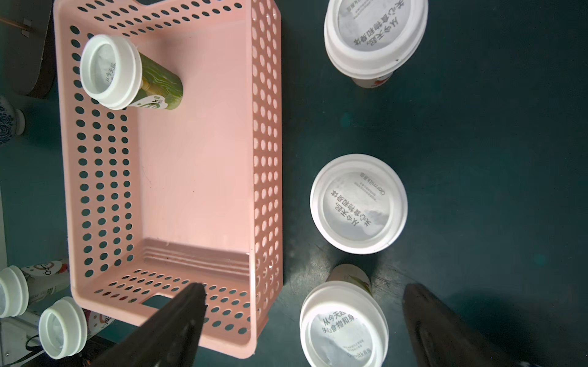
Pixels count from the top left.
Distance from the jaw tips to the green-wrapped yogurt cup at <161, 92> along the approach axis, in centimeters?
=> 20.9 cm.
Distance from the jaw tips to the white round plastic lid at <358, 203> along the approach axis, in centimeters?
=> 7.2 cm.
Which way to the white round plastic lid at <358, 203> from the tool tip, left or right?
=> Right.
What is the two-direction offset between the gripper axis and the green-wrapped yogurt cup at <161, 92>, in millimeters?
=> 172 mm to the left / 65 mm up.
